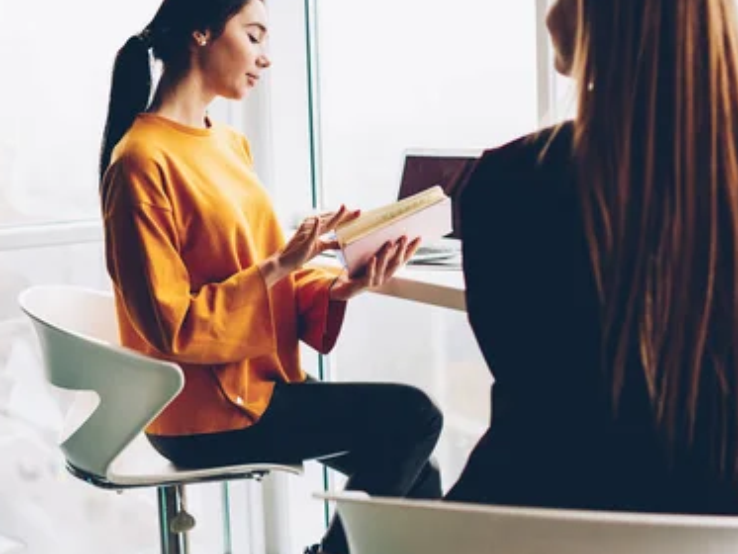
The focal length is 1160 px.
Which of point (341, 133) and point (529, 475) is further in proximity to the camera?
point (341, 133)

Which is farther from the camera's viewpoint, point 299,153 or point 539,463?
point 299,153

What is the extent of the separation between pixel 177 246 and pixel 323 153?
3.25ft

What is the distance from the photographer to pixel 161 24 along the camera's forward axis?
193 centimetres

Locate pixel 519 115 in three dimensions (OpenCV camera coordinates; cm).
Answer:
(29, -31, 224)

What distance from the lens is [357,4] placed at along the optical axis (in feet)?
8.65

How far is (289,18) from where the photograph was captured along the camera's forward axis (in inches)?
105

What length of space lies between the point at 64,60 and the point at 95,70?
7 centimetres

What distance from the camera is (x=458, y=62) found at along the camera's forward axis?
239 centimetres

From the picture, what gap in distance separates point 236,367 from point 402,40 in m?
0.99

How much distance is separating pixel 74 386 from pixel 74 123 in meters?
0.92

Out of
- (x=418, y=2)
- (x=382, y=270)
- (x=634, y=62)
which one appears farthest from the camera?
(x=418, y=2)

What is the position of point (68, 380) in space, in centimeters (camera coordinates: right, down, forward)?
(-46, 16, 182)

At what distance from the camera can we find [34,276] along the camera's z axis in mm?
2519

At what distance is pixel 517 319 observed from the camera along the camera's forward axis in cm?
110

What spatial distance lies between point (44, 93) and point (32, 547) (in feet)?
3.21

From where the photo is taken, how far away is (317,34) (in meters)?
2.72

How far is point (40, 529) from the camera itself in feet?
8.48

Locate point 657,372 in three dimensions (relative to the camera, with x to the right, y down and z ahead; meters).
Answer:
(0.26, 0.09, 1.02)

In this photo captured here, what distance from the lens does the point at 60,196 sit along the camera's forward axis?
2.55m

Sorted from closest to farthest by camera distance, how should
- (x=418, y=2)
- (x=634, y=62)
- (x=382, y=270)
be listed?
1. (x=634, y=62)
2. (x=382, y=270)
3. (x=418, y=2)

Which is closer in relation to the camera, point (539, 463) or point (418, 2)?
point (539, 463)

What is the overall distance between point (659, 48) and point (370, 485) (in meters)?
1.04
